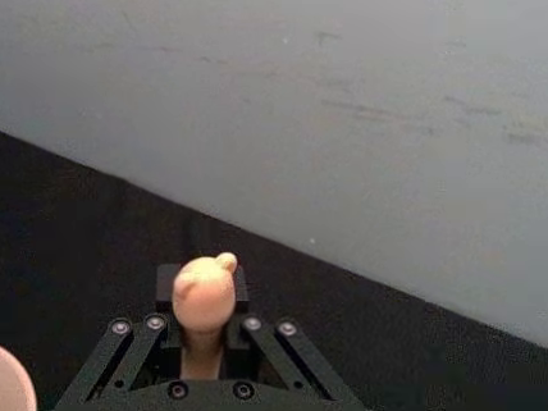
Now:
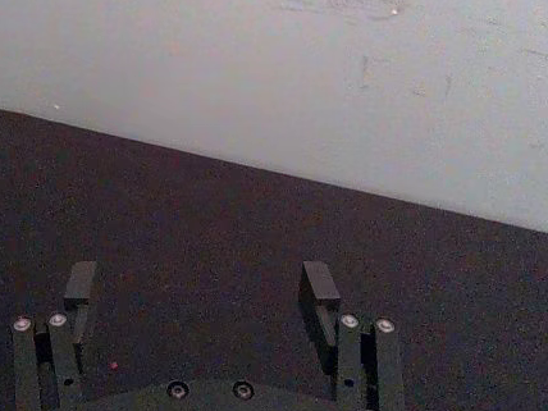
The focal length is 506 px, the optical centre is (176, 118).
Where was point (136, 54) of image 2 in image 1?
[400, 205]
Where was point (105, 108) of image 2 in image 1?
[362, 249]
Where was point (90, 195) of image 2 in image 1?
[352, 344]
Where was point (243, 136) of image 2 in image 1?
[519, 303]
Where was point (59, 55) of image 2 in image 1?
[322, 196]
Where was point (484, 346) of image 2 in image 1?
out of view
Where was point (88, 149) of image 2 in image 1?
[346, 290]
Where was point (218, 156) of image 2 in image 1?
[485, 319]
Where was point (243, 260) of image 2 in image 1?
out of view
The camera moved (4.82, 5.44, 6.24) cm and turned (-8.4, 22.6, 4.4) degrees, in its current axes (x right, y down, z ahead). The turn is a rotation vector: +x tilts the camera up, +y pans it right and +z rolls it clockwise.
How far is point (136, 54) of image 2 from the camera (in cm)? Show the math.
Same point in image 1: (400, 205)
Lens distortion: small
With the camera's turn undone = (400, 205) rotated by (8.4, -22.6, -4.4) degrees = (188, 117)
Shift in y = 117 - 54 = 63 px
Pixels from centre = 117 - 118 = -1 px
Depth = (focal length × move down - pixels from centre × move ahead) / shift = (506 × 5.44 - (-1) × 6.24) / 63 = (2752.64 - (-6.24)) / 63 = 2758.88 / 63 = 43.8 cm
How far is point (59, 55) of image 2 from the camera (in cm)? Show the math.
Same point in image 1: (322, 196)
Lens distortion: small
With the camera's turn undone = (322, 196) rotated by (8.4, -22.6, -4.4) degrees = (120, 116)
Shift in x = 120 - 59 = 61 px
Pixels from centre = 120 - 176 = -56 px
Depth = (focal length × move right - pixels from centre × move ahead) / shift = (506 × 4.82 - (-56) × 6.24) / 61 = (2438.92 - (-349.44)) / 61 = 2788.36 / 61 = 45.7 cm
